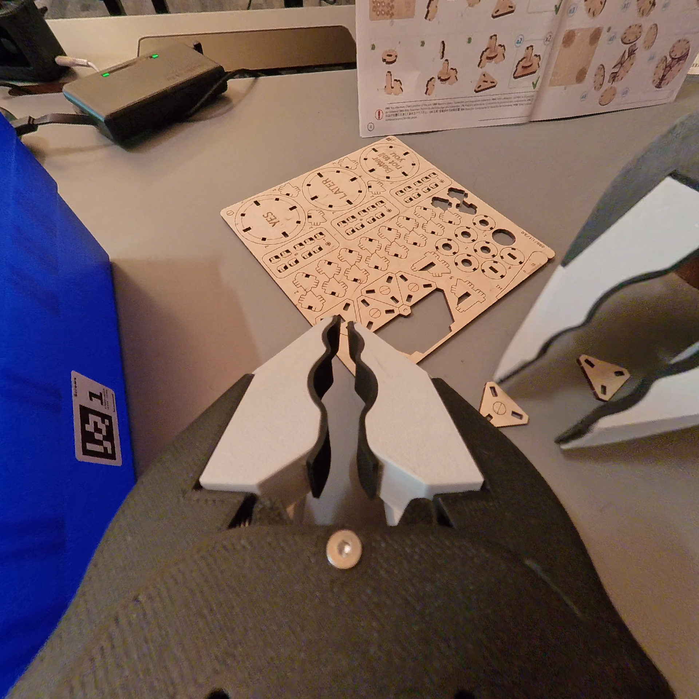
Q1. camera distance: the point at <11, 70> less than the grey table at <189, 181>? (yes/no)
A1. No.

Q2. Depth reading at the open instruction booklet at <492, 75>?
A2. 0.270 m.

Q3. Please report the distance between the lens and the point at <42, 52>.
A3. 0.286 m.

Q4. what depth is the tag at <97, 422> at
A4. 0.133 m.

